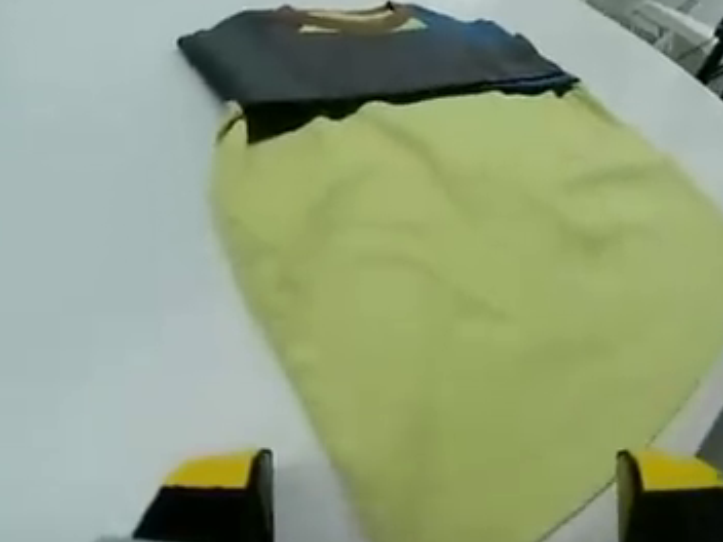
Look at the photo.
What distance is there between the folded dark grey garment at (x=370, y=58) and the yellow cloth template at (x=473, y=274)?
(A) 9.9 centimeters
(B) 20.0 centimeters
B

Depth of the folded dark grey garment at (x=370, y=58) from the viewer?
(A) 30.1 centimeters
(B) 14.0 centimeters
A

Verify: the surface at (x=405, y=319) has smaller depth from the camera than the surface at (x=171, y=148).
(A) Yes
(B) No
A

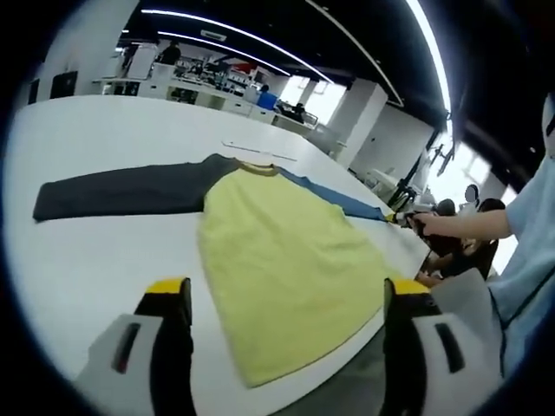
What distance is there between the thin pale strip at (x=260, y=153) and the surface at (x=210, y=64)?
(A) 1174.9 centimeters
(B) 603.0 centimeters
B

Depth of the surface at (x=210, y=64) from the viewer?
(A) 729.9 centimeters
(B) 241.5 centimeters
(C) 419.8 centimeters
C

Verify: the surface at (x=380, y=190) has smaller depth from the camera than the thin pale strip at (x=260, y=153).
(A) Yes
(B) No
B

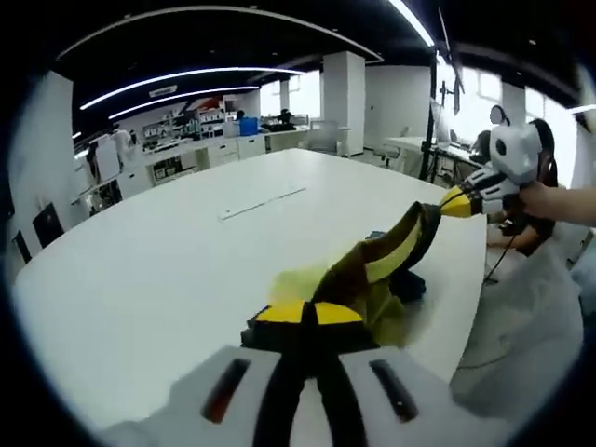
What distance is there between the surface at (x=199, y=261) and the surface at (x=352, y=114)?
(A) 779.2 centimeters
(B) 1356.2 centimeters
(C) 2360.5 centimeters
(D) 447.6 centimeters
D

Depth of the surface at (x=319, y=74) from the viewer?
(A) 739.0 centimeters
(B) 446.5 centimeters
B

Verify: the surface at (x=199, y=261) has smaller depth from the camera than the surface at (x=325, y=290).
(A) Yes
(B) No
B

